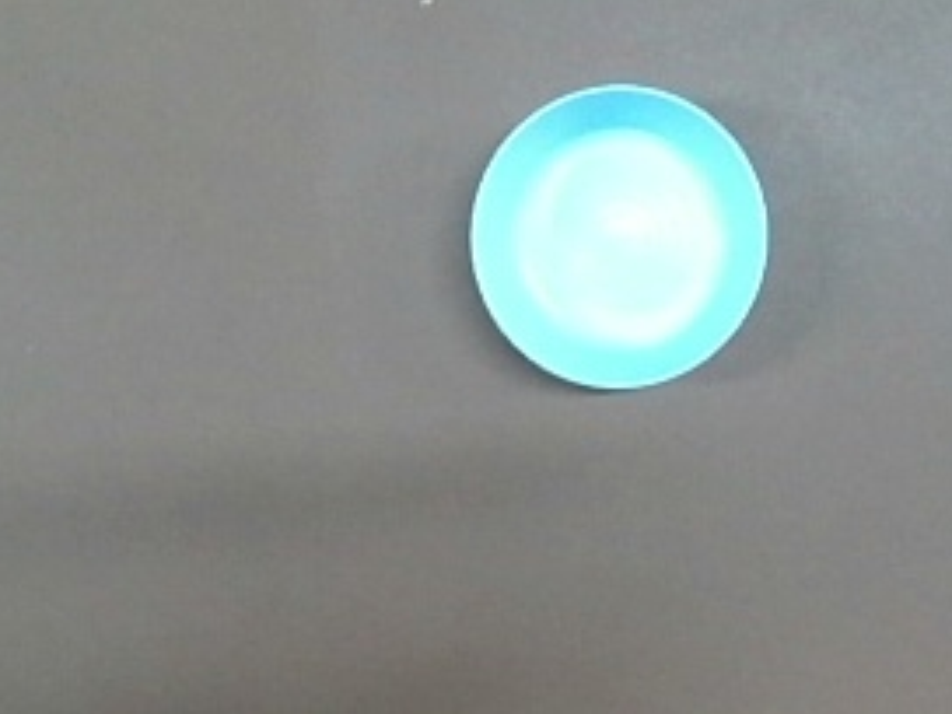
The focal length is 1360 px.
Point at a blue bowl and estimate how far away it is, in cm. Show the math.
Location: (617, 208)
Edge pixels: (621, 85), (621, 386)
Size in the image = 386 - 85 = 301 px
Physical size ≈ 12.3 cm
Depth = focal length × physical size / size in the image = 1360 × 12.3 / 301 = 55.6 cm
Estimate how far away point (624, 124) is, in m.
0.563
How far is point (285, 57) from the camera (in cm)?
57.6
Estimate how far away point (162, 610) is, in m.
0.628
